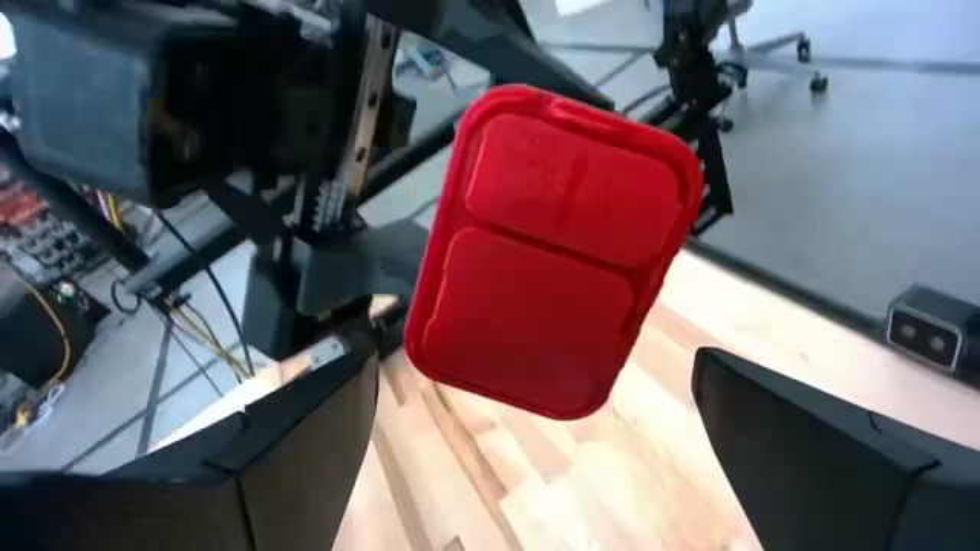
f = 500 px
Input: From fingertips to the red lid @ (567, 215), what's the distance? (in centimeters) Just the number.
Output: 3.6
